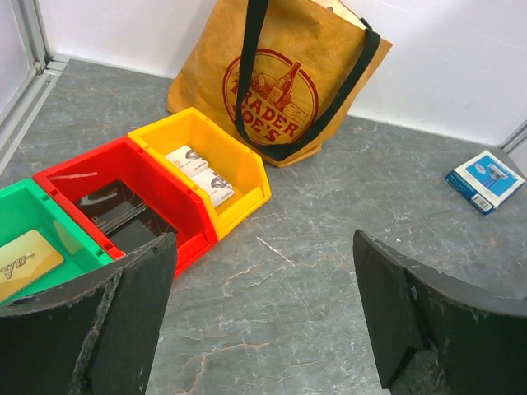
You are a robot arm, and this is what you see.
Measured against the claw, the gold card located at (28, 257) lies left.
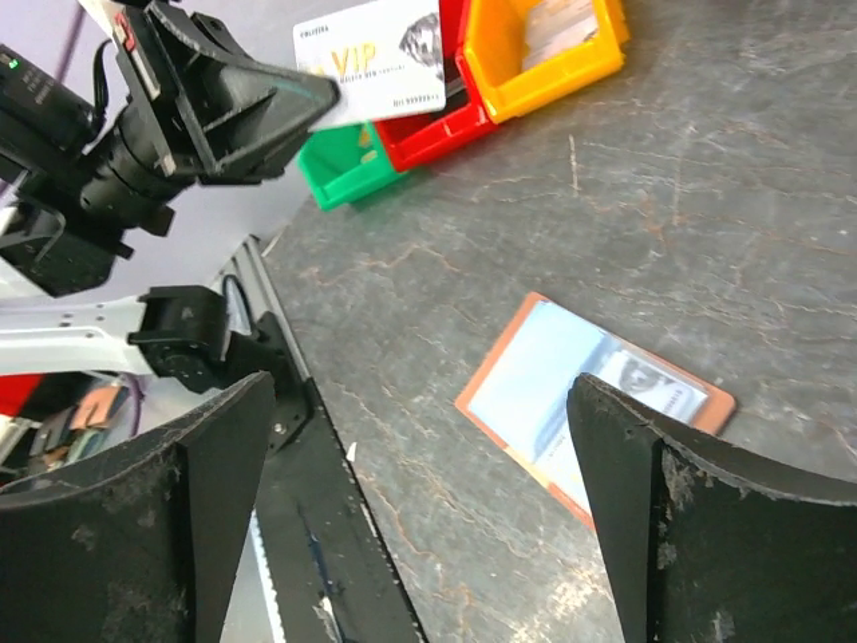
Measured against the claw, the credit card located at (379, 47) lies left.
